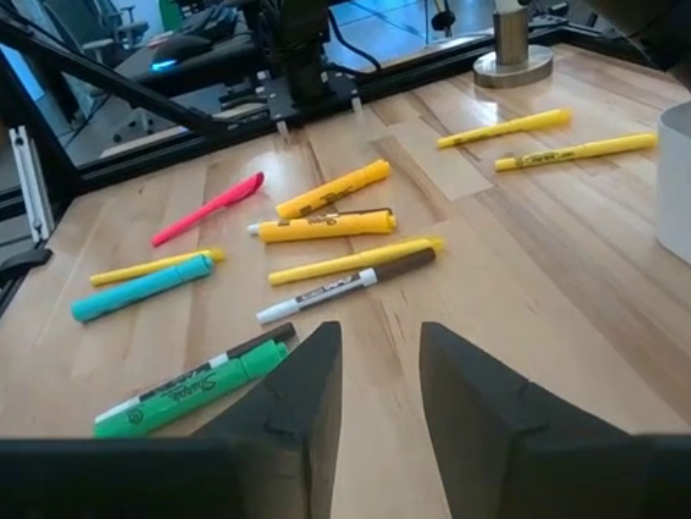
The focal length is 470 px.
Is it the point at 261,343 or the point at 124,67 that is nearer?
the point at 261,343

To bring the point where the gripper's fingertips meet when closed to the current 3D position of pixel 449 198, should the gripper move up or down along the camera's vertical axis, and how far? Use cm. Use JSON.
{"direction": "up", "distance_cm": 7.3}

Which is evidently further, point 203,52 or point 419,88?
point 203,52

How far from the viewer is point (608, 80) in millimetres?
526

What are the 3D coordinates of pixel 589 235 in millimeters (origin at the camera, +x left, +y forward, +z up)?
(-171, 329, 17)

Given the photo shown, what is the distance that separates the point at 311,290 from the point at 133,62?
36.66 inches

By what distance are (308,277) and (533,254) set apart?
16.6cm

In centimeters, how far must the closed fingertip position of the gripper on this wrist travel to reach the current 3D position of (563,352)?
18.9

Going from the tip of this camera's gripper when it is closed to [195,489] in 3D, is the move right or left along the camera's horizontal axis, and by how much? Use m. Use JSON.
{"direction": "left", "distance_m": 0.021}

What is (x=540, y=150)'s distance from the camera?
1.437ft

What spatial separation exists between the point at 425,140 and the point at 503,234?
19.8 cm

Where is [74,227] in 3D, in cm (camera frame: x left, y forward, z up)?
(32.8, 55.9, 3.9)

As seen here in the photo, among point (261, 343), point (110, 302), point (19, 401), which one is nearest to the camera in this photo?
point (261, 343)

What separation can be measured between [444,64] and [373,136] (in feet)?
0.613

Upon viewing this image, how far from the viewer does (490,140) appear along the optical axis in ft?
1.568

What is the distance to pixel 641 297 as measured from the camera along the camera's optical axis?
275 millimetres

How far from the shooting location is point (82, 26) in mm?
3593

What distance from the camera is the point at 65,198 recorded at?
627 millimetres

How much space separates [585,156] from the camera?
0.408 meters

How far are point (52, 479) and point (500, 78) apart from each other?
630 mm

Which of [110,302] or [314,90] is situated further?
[314,90]

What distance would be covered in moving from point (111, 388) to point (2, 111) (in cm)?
44.4

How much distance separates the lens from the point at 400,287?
0.333m

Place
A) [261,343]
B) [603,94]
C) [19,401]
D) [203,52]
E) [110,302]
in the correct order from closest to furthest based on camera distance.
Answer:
[261,343], [19,401], [110,302], [603,94], [203,52]

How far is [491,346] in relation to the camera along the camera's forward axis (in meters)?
0.274

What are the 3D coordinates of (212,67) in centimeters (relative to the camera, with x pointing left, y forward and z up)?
(26.1, 91.6, 37.7)

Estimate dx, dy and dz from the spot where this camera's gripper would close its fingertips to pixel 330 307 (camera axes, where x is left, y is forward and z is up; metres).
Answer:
(0.020, 0.225, -0.015)
